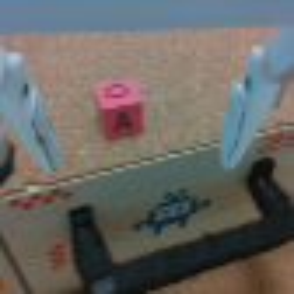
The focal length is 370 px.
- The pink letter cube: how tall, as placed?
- Its top is 1.4 inches up.
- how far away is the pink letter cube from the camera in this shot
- It's roughly 11.9 inches from the lens.
